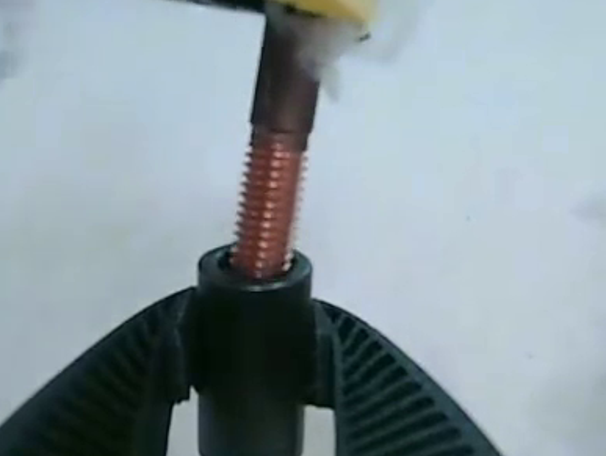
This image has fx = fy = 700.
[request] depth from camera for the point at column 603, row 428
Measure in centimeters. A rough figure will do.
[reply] About 17 centimeters
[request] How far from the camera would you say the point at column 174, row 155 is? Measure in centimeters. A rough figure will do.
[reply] About 29 centimeters
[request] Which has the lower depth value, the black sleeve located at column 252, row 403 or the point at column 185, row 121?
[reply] The black sleeve located at column 252, row 403
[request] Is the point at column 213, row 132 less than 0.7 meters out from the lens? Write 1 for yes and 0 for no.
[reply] 1
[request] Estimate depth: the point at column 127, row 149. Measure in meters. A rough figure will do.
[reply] About 0.30 meters
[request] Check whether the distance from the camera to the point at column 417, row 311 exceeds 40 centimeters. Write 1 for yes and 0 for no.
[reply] 0
